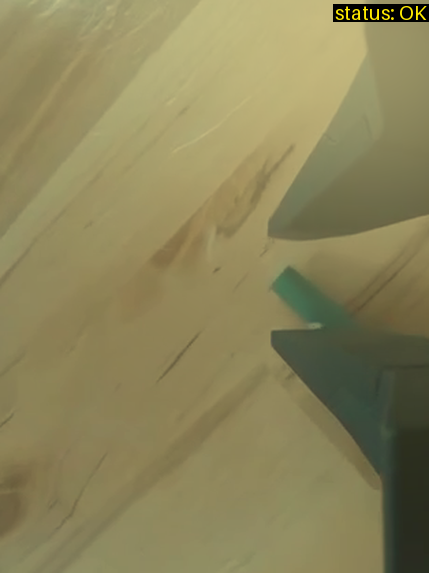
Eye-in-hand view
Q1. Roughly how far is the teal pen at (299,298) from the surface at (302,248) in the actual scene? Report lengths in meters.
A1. 0.014 m

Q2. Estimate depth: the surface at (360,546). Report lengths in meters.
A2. 0.110 m

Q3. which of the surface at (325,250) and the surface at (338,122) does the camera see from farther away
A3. the surface at (325,250)

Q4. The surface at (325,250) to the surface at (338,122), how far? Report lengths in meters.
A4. 0.053 m

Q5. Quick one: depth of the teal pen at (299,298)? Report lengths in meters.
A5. 0.118 m

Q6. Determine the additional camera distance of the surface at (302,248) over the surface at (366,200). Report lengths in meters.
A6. 0.044 m

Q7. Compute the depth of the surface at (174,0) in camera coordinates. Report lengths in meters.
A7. 0.141 m

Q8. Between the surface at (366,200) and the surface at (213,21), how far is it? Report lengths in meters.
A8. 0.089 m

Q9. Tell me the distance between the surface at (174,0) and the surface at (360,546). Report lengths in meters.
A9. 0.165 m

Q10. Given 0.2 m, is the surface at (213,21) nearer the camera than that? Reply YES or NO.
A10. YES

